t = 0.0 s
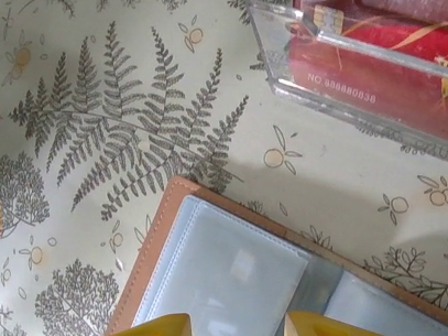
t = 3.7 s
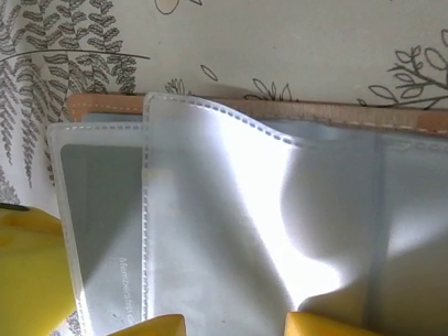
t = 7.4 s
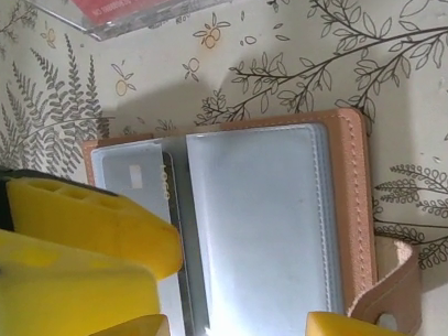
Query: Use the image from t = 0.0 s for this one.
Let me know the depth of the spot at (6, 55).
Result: 10.8 in
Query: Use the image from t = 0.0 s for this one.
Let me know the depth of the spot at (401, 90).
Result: 5.4 in
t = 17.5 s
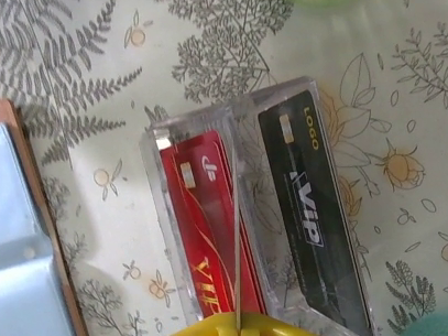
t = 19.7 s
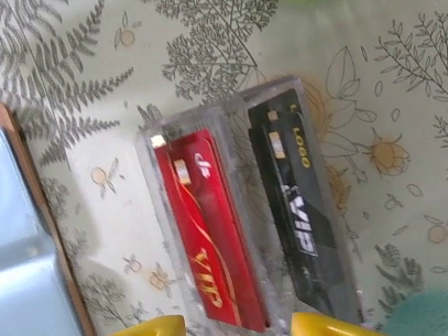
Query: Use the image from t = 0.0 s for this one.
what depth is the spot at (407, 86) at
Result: 5.2 in
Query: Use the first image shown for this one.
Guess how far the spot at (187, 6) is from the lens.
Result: 8.3 in
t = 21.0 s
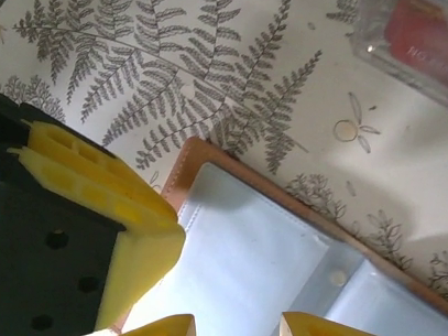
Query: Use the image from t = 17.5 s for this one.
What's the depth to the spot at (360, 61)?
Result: 8.1 in
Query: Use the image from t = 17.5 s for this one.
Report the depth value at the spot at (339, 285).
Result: 6.3 in
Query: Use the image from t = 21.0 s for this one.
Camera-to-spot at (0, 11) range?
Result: 8.9 in
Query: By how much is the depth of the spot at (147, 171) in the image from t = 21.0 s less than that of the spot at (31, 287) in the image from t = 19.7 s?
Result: 1.2 in
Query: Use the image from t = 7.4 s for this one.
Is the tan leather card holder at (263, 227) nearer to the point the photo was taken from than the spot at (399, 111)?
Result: No
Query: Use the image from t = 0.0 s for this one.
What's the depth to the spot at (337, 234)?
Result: 6.3 in
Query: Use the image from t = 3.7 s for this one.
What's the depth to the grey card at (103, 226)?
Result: 4.5 in
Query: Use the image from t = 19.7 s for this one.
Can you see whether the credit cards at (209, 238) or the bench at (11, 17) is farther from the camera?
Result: The bench
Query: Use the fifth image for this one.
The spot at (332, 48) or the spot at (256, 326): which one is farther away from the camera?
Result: The spot at (332, 48)
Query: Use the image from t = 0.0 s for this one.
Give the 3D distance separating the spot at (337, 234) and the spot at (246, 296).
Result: 1.6 in
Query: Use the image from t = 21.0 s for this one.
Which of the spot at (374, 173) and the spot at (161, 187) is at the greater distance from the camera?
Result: The spot at (161, 187)
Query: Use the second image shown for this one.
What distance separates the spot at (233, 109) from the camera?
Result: 3.7 in
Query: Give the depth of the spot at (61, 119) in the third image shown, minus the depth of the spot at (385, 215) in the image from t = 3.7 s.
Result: 7.2 in
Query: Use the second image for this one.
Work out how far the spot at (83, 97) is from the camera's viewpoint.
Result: 5.3 in
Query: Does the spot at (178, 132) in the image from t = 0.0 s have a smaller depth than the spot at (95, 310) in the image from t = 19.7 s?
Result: Yes
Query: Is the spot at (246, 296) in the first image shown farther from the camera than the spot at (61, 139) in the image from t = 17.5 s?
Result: No
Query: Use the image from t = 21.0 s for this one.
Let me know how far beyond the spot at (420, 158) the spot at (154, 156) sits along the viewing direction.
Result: 1.8 in
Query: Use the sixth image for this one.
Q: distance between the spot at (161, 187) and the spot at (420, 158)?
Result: 4.2 in
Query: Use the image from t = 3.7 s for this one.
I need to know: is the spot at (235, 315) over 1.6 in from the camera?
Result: Yes
